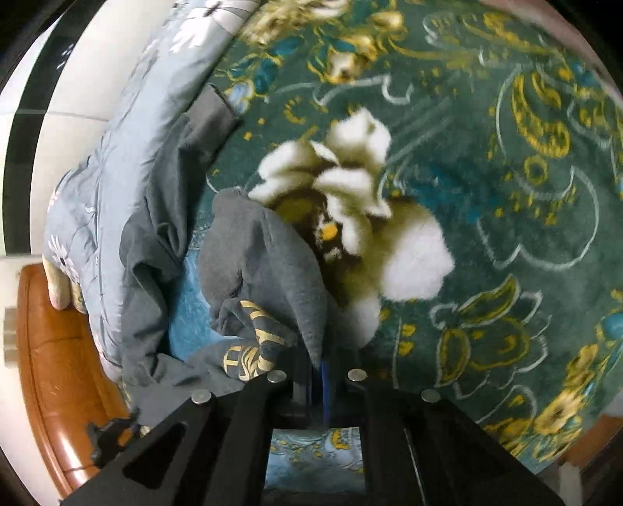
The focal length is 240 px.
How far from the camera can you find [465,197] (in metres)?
0.106

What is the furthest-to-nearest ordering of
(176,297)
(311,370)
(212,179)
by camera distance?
(176,297) → (212,179) → (311,370)

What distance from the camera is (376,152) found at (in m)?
0.133

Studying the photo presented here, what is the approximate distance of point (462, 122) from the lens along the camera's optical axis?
0.100 meters

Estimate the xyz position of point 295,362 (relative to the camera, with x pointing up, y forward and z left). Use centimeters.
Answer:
(-3.9, 9.2, 0.6)

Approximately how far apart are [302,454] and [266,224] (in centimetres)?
21.3

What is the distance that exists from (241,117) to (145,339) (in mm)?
337

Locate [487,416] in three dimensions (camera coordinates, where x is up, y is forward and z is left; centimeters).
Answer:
(-9.6, 9.8, -11.4)

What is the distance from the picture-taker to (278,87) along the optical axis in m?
0.172

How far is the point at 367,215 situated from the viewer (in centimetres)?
13.9

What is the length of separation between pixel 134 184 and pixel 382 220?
39.1cm

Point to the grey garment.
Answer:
(249,346)

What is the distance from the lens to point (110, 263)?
411 mm

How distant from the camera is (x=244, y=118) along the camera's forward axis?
0.197 meters

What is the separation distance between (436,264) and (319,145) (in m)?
0.111

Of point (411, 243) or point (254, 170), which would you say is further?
point (254, 170)

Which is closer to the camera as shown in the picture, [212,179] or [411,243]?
[411,243]

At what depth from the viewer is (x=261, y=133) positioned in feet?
0.603
